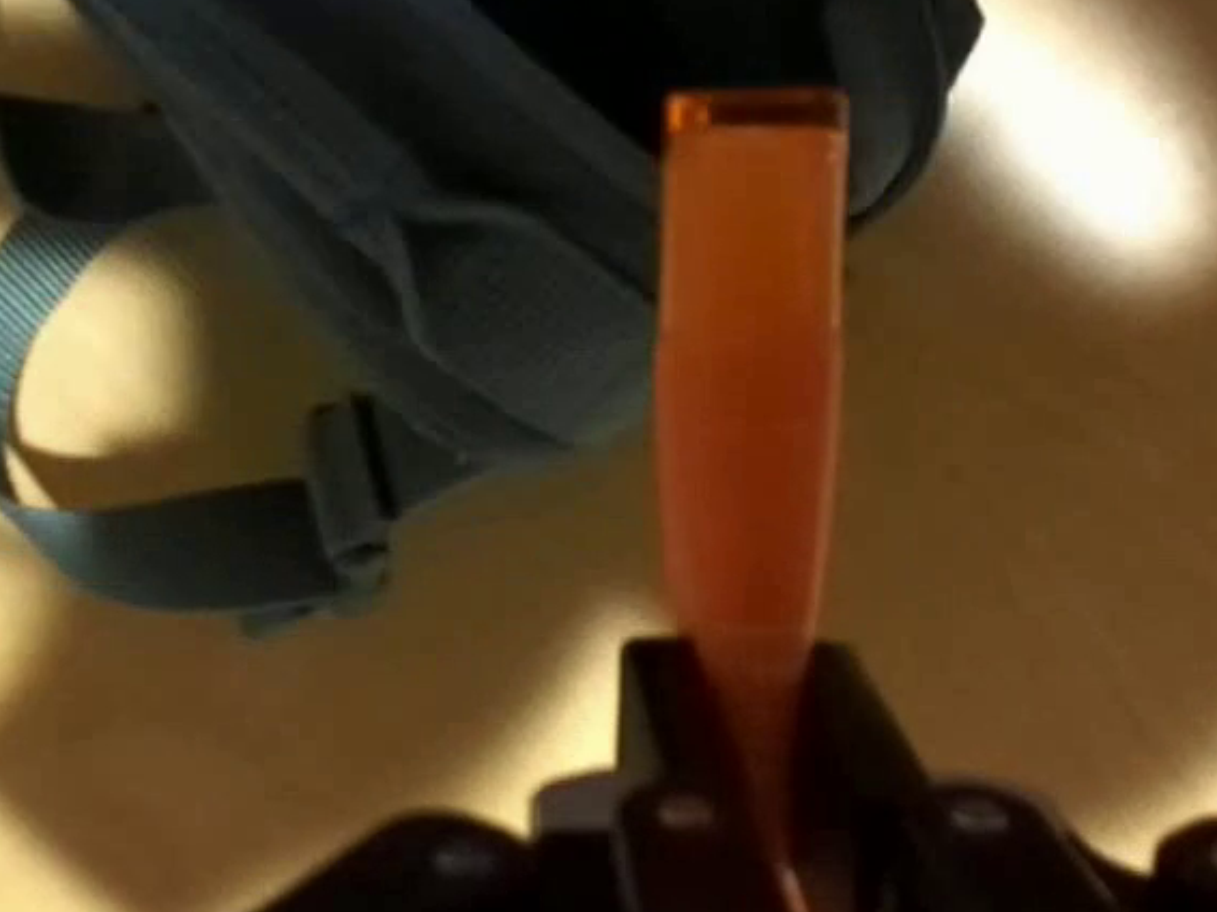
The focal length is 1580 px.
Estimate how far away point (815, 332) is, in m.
0.15
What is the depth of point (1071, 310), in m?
0.33
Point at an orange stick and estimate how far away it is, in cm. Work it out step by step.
Pixel: (755, 145)
Endpoints: (662, 478), (833, 483)
Size in the image = sqrt((833 - 662)^2 + (483 - 478)^2) = 171 px
Real size ≈ 1.6 cm
Depth = focal length * real size / size in the image = 1580 * 1.6 / 171 = 14.8 cm
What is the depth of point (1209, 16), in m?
0.31
